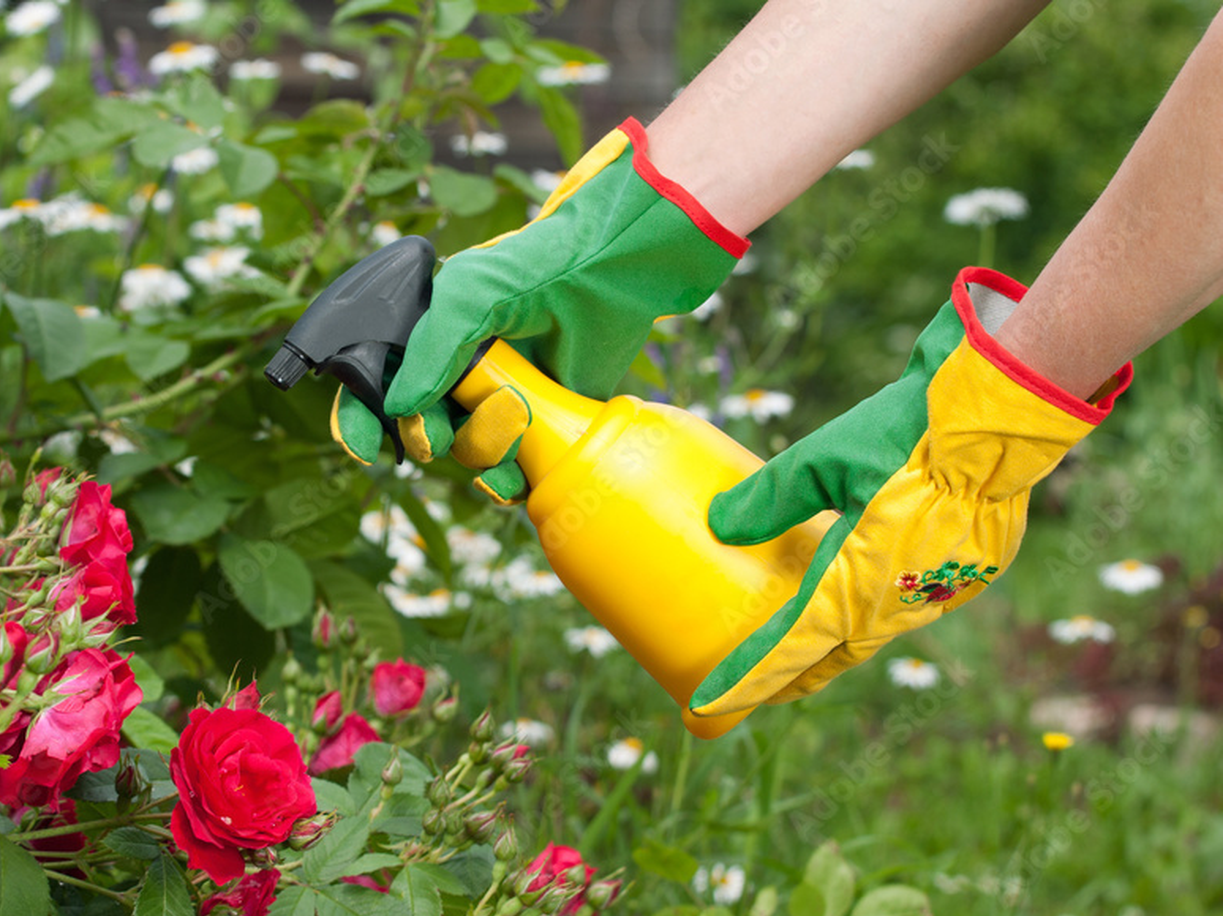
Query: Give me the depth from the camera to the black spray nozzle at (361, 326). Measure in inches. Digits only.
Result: 34.3
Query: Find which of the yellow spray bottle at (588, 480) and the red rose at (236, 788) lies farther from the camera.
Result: yellow spray bottle
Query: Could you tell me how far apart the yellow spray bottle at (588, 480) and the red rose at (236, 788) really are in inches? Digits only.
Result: 10.0
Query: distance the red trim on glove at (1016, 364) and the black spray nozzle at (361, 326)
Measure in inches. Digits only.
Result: 11.3
